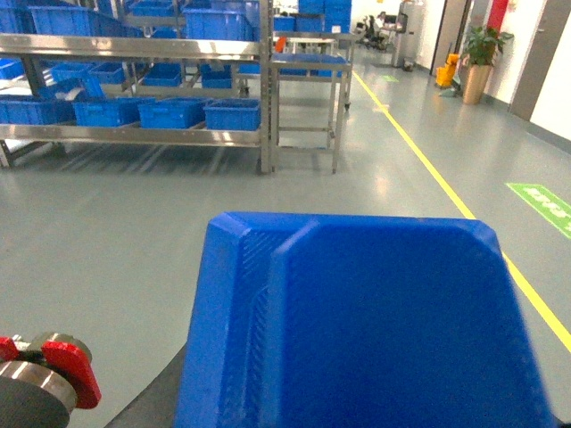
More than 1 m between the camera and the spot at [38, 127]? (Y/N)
Y

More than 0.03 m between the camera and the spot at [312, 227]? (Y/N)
Y

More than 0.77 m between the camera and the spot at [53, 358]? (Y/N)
N

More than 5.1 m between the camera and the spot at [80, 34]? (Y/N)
N

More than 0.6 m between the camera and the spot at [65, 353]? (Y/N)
N

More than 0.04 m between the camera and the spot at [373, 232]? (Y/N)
Y

